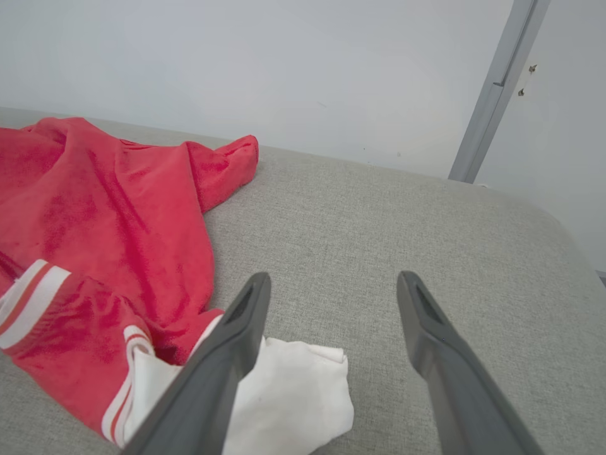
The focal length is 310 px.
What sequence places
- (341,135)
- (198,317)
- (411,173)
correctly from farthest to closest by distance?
(341,135) → (411,173) → (198,317)

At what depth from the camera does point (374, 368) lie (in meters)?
0.200

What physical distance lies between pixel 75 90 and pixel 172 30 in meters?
0.260

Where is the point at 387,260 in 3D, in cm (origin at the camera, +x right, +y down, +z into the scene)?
(7.5, 2.9, 27.2)

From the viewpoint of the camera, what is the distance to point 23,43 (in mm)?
603

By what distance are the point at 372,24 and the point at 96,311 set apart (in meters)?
0.517

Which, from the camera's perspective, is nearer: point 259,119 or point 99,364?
point 99,364

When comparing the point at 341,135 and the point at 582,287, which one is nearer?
the point at 582,287

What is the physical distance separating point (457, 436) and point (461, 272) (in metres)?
0.237

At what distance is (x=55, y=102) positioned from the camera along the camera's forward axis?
66.6 cm

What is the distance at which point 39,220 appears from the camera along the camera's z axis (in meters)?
0.230

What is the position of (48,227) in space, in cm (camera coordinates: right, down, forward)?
(-18.1, 0.0, 23.1)

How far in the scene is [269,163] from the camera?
1.291ft

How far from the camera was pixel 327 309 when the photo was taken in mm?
229

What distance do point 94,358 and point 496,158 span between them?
680mm

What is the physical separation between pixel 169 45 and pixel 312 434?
62.8 centimetres

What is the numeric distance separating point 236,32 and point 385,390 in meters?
0.562

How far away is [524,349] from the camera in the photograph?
0.708 feet

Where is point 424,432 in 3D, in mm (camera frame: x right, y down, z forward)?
(70, 118, 173)

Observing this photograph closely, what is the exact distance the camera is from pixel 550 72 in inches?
19.10

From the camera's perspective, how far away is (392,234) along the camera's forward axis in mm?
302

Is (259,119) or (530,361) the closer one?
(530,361)

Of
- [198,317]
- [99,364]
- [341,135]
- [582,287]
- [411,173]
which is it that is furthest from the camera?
[341,135]
